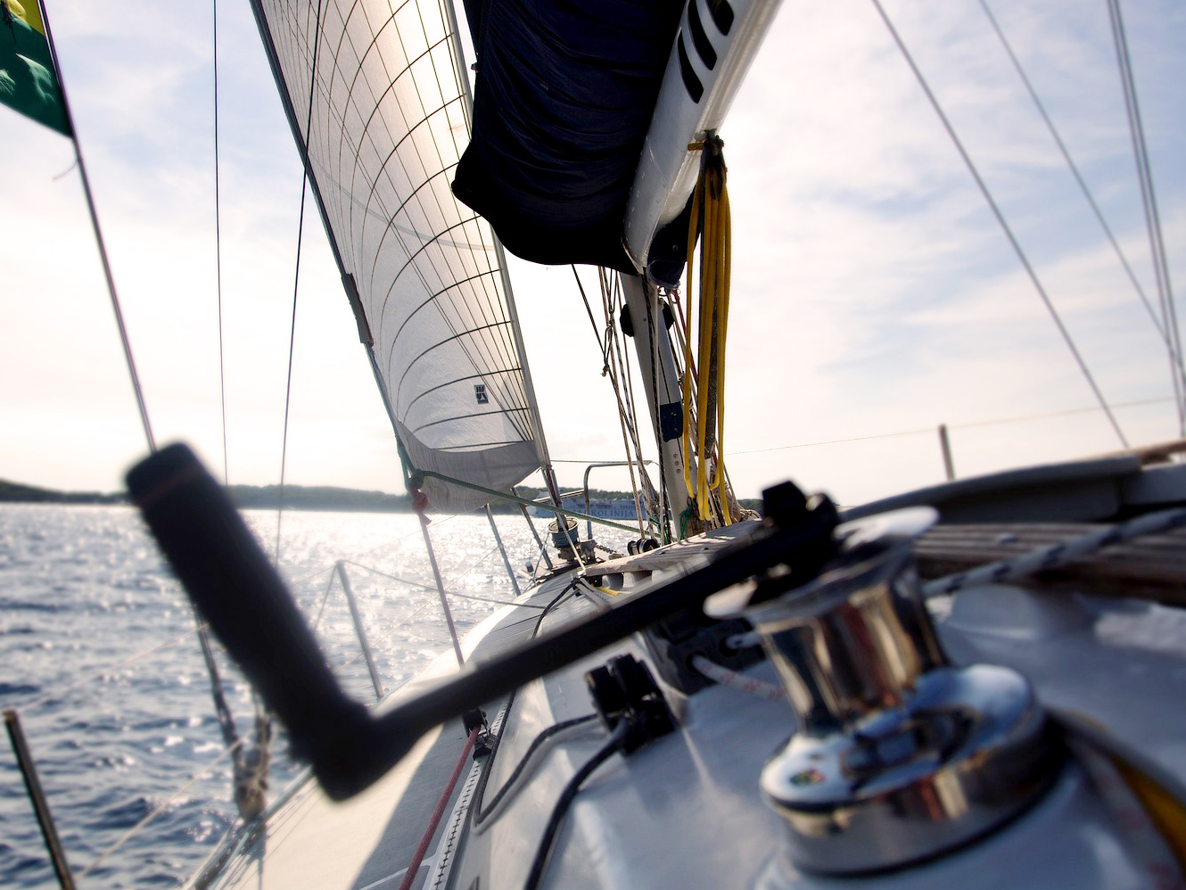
(1) How far from the coiled yellow rope at pixel <708, 346> is the black winch handle at pixel <408, 716>? (in metres)
Solution: 1.619 metres
(2) How far from the spot at <247, 635> is the spot at <941, 710>? (in metres)
Solution: 0.316 metres
(3) How far from the spot at <574, 13> is the spot at <875, 810>? (in metres)
Solution: 1.289 metres
(4) How much more depth does the coiled yellow rope at pixel <708, 346> have than the spot at <247, 635>? (in metres)
Solution: 1.546 metres
(5) Give me the range from the camera to the black winch handle at pixel <408, 716>. (in metres)
Solution: 0.424 metres
(6) Which is closest to the camera between the spot at <875, 810> and the spot at <574, 13>?
Solution: the spot at <875, 810>
